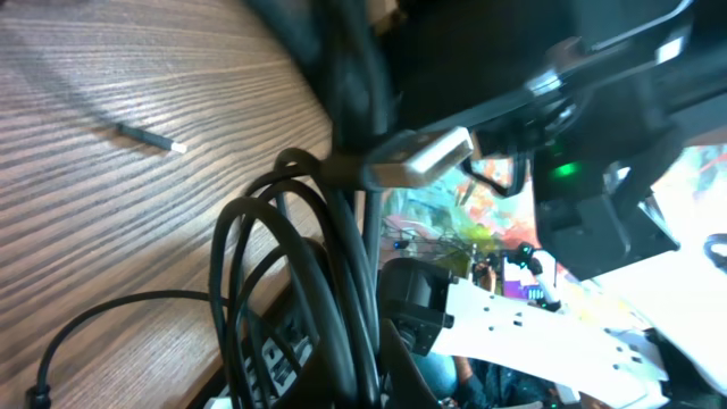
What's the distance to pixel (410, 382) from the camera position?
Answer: 6.1 cm
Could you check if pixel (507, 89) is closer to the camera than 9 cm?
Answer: No
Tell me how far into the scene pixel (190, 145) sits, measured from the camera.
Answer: 28.5 cm
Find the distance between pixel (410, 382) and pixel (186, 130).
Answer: 27.8 cm
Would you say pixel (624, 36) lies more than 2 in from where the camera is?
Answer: Yes
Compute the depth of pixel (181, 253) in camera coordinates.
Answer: 27.6 cm
